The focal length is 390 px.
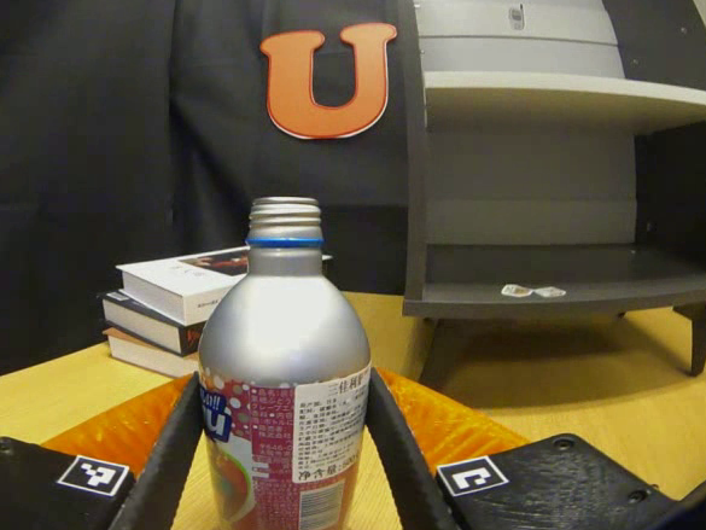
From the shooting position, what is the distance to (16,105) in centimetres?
48.2

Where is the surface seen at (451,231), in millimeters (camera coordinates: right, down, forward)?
(149, -53, 562)

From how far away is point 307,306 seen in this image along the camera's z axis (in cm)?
11.0

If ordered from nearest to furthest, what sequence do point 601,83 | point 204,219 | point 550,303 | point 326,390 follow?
point 326,390 < point 601,83 < point 550,303 < point 204,219

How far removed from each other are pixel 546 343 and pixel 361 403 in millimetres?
474

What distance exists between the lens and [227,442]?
0.343 ft

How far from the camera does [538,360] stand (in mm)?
450

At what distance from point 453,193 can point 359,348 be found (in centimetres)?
47.5

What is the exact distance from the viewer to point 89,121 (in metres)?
0.619

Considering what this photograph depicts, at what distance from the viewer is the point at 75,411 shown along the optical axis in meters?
0.285

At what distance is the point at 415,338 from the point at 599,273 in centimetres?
27.3

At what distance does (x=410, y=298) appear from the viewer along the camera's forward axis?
338 mm

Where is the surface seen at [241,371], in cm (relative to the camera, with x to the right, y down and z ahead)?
(-2.9, 3.3, 9.8)

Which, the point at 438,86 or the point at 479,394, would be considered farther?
the point at 479,394

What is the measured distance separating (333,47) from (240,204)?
0.449 meters

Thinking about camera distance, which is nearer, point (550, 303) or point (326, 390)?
point (326, 390)

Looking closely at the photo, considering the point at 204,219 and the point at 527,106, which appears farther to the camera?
the point at 204,219

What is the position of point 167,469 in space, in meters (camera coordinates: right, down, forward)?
(-0.046, 0.065, 0.082)

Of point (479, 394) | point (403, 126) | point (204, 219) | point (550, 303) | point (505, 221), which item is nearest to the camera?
point (550, 303)

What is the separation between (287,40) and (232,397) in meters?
0.870

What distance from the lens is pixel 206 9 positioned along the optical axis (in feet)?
2.360

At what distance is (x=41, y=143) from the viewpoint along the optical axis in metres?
0.549

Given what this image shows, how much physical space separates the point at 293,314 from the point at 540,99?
1.064ft
